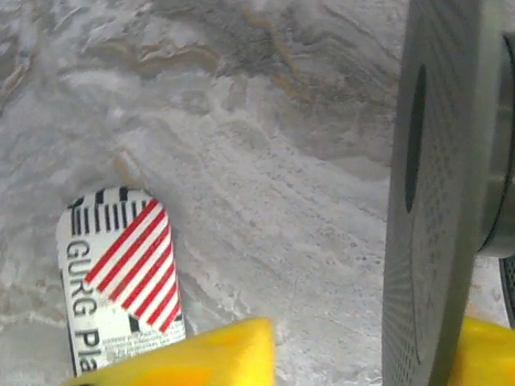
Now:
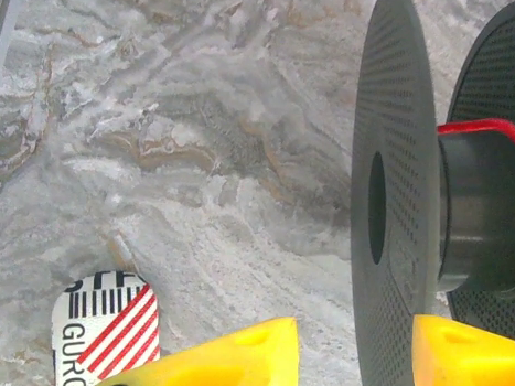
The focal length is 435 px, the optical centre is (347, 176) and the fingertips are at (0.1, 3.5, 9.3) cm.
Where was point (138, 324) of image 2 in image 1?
[148, 241]
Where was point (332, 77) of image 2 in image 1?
out of view
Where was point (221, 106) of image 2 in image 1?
out of view
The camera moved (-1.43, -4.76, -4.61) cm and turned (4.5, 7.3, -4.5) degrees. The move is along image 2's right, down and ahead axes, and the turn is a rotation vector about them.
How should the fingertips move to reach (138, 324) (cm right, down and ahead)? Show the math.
Same point in image 1: (148, 241)
Lens distortion: small
Corrected for the turn = (148, 241) rotated by (-4.5, -7.3, 4.5) degrees = (66, 263)
Shift in x = 66 - 138 = -72 px
Pixels from centre = 66 - 347 = -281 px
Depth = (focal length * move right - pixels from centre * move ahead) / shift = (435 * (-1.43) - (-281) * (-4.61)) / (-72) = (-622.05 - 1295.41) / (-72) = -1917.46 / (-72) = 26.6 cm
Right of the camera ~ -13.0 cm
Down from the camera ~ 9.2 cm
From the fingertips = (right, down, depth) - fingertips = (-13.0, 9.2, 26.6) - (0.1, 3.5, 9.3) = (-13.1, 5.7, 17.3) cm
Between the fingers? no
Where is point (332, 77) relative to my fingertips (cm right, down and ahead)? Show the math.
Same point in image 1: out of view, so can't triangulate
Estimated depth ~ 32.3 cm
Right of the camera = (x - centre x) * depth / focal length = (332 - 347) * 32.3 / 435 = -1.1 cm
Down from the camera = (y - centre y) * depth / focal length = (77 - 176) * 32.3 / 435 = -7.4 cm
From the fingertips = (right, down, depth) - fingertips = (-1.1, -7.4, 32.3) - (0.1, 3.5, 9.3) = (-1.2, -10.9, 23.0) cm
Between the fingers? no
